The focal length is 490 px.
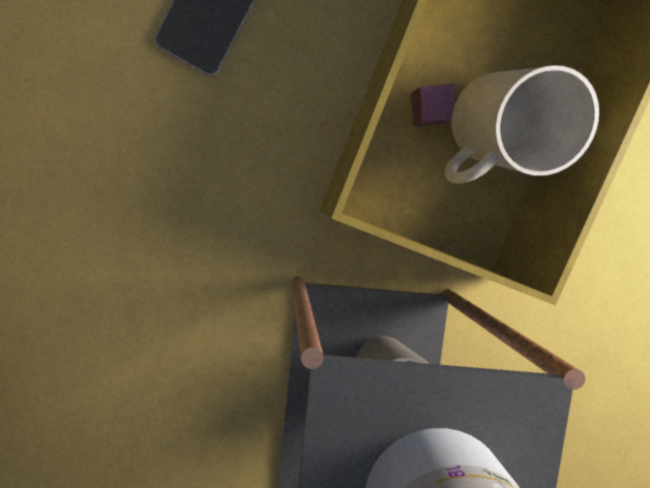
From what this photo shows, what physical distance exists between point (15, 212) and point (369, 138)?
0.367m

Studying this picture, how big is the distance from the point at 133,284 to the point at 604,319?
50.7 cm

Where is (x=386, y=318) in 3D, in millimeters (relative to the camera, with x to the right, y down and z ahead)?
(64, 78, 526)

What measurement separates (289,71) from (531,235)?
0.286 m

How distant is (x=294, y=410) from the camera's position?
0.529 metres

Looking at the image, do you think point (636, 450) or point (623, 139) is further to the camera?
point (636, 450)

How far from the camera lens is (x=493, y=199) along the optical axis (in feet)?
1.724

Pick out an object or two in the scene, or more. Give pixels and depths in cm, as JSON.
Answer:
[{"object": "mug", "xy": [528, 124], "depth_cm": 48.6}, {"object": "cube", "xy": [433, 105], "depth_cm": 47.4}]

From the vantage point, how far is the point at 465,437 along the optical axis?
30.2 centimetres

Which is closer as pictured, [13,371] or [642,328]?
[13,371]

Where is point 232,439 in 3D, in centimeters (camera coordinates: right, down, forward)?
(-10.2, 21.4, 53.5)

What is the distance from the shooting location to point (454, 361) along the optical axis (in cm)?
54.7

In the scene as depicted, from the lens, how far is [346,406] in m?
0.299

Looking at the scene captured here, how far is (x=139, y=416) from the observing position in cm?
52.2

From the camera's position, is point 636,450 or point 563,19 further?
point 636,450

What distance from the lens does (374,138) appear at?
1.660 feet

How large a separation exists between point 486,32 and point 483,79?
0.277 feet

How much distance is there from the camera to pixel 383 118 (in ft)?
1.655
